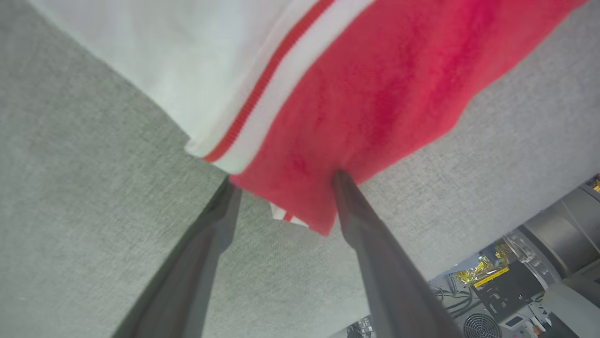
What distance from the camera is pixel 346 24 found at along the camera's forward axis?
7.6 cm

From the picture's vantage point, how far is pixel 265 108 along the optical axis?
0.086m

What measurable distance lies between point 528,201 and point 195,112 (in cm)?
19.2

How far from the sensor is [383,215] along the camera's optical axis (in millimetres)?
122

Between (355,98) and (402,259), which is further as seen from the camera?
(355,98)

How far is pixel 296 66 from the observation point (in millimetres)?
81

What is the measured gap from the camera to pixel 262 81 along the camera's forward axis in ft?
0.271

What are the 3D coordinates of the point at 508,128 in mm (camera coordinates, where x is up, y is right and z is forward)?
(15, 96, 103)

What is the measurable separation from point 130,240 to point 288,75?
114 mm

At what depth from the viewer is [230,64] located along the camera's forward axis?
0.080m

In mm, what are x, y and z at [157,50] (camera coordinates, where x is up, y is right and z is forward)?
(38, -49, 76)

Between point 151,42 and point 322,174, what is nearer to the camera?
point 151,42

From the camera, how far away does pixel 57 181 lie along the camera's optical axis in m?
0.098

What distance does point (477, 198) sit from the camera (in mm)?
126

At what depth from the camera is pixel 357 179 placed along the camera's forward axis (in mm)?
108

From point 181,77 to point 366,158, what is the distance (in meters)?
0.081

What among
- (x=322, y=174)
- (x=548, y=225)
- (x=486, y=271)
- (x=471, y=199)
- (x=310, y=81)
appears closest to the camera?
(x=310, y=81)

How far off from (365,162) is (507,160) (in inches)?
2.98

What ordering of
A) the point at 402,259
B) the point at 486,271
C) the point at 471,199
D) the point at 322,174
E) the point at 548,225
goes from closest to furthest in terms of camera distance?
the point at 402,259 < the point at 322,174 < the point at 471,199 < the point at 548,225 < the point at 486,271

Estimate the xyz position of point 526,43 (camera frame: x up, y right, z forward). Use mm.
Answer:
(45, 86, 83)

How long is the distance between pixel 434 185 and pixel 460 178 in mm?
14

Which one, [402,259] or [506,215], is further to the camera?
[506,215]

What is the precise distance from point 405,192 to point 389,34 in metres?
0.073
